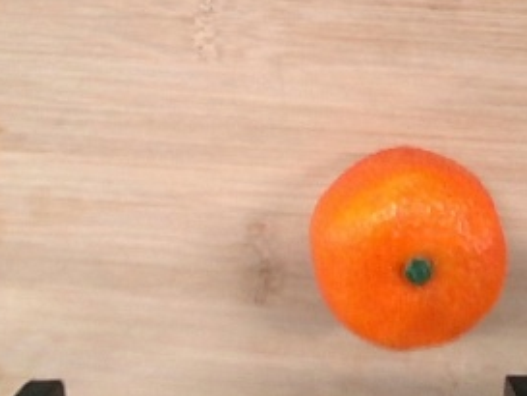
Could a parallel gripper set to 3 centimetres close around the orange?
Answer: No.
How far does the camera sit from the orange? A rough figure will do.
Answer: 24 centimetres.
Depth estimate for the cutting board, please. A rough figure will do.
Answer: 29 centimetres.
